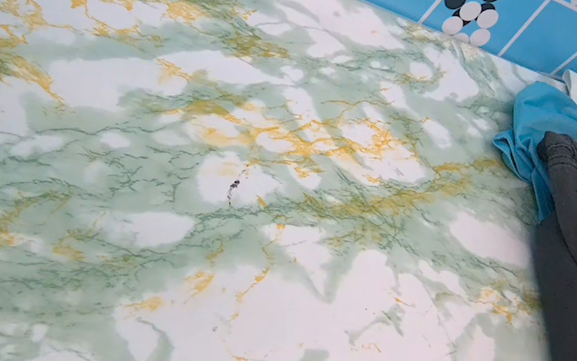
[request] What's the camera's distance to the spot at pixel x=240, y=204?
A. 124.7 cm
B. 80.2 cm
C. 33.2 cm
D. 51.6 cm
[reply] C
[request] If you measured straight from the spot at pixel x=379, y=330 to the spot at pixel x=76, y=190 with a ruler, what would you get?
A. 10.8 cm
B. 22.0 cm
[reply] B
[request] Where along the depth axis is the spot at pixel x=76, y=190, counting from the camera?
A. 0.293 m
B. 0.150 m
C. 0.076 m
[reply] A
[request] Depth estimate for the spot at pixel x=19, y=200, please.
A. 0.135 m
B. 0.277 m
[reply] B
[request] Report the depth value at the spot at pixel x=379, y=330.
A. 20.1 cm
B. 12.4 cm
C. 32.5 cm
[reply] C
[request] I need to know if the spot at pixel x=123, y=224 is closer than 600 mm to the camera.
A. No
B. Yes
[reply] B
